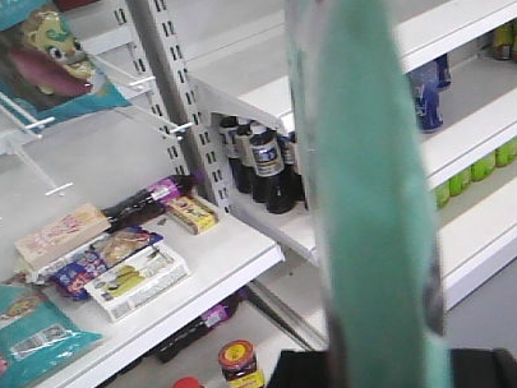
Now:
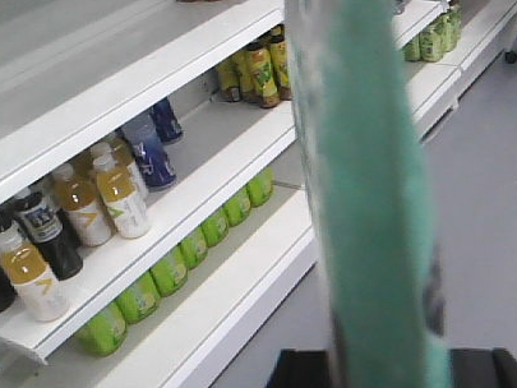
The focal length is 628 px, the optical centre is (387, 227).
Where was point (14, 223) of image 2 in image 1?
hidden
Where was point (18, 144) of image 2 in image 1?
hidden
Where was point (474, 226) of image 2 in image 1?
out of view
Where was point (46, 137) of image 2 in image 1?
hidden
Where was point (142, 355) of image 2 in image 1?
hidden
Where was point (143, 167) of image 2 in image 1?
[417, 109]
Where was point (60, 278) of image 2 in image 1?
hidden
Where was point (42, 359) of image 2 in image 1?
[314, 261]
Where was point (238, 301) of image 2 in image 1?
[471, 253]
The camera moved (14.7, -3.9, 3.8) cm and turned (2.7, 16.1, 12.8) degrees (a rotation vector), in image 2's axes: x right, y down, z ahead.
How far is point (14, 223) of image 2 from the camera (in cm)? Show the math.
In image 1: hidden, so can't triangulate
Estimated depth ≈ 107.3 cm
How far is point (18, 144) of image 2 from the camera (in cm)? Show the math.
In image 1: hidden, so can't triangulate
Estimated depth ≈ 107.8 cm
